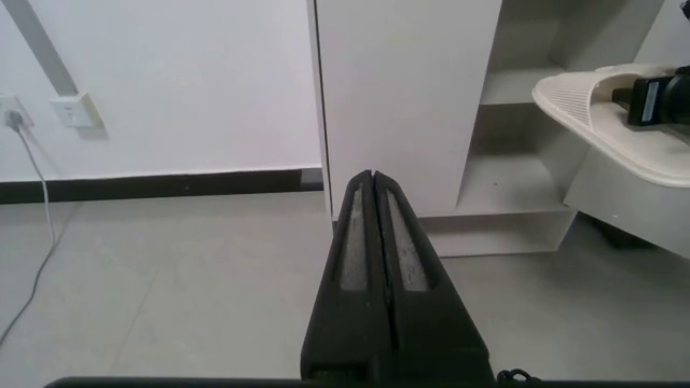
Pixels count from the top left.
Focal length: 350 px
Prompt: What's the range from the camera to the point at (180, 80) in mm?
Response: Around 670 mm.

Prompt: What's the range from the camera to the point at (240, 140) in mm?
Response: Around 756 mm.

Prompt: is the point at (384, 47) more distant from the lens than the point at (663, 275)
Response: No.

